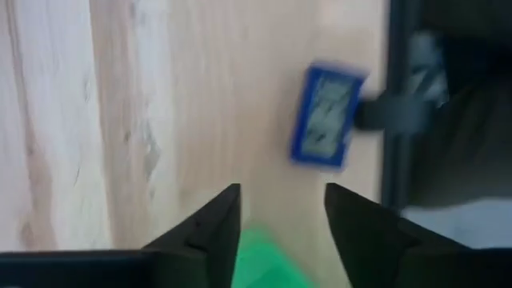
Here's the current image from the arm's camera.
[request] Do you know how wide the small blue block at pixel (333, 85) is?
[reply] 3.6 cm
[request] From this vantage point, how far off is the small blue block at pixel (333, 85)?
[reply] 16.7 cm
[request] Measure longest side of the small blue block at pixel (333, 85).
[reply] 6.4 cm
